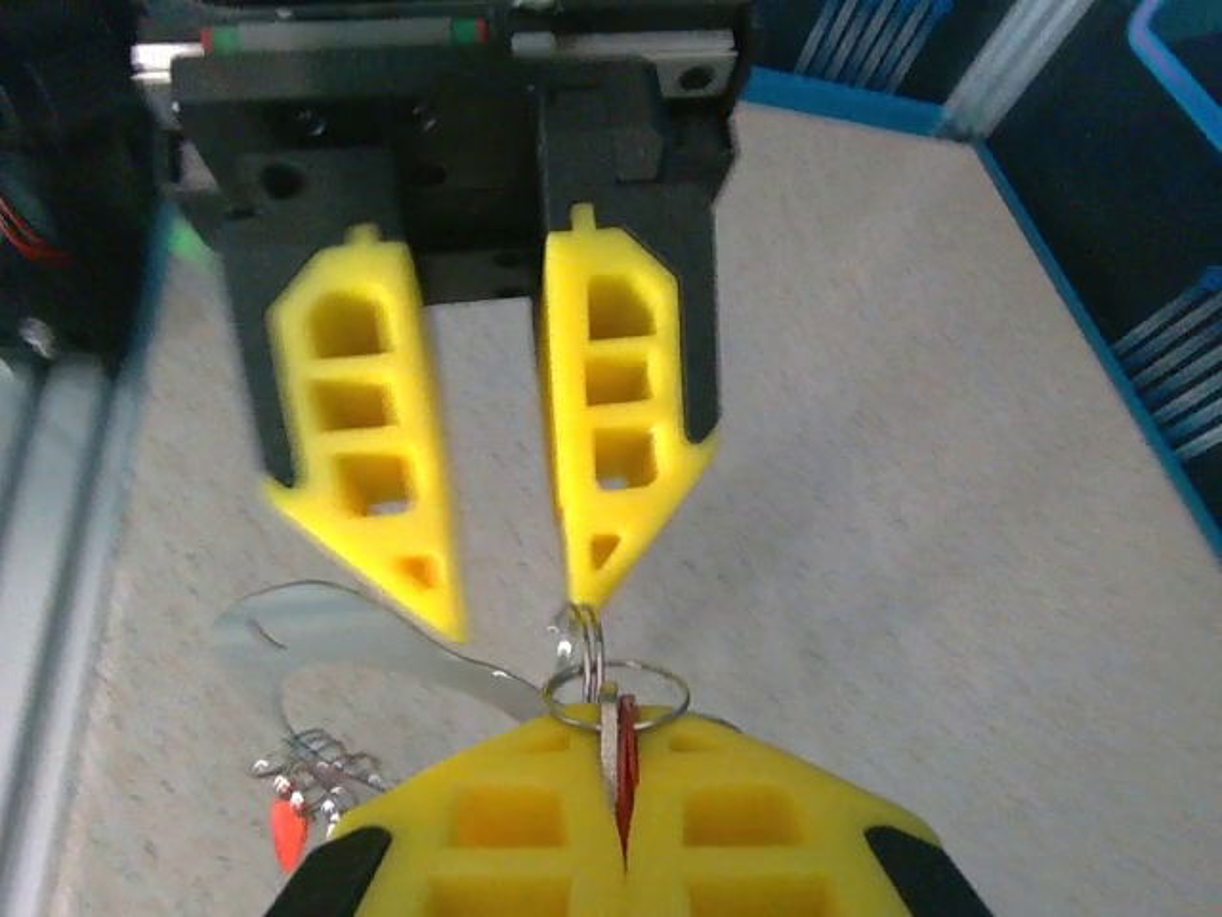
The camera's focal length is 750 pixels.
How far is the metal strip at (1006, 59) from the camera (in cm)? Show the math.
Physical size ≈ 5.9 cm
Endpoints: (988, 45), (1033, 80)
Apparent size = √((1033 − 988)² + (80 − 45)²) = 57 px
Distance = focal length × physical size / apparent size = 750 × 5.9 / 57 = 77.6 cm
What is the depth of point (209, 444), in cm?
37.3
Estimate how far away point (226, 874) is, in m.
0.28
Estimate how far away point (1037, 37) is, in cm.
73.4
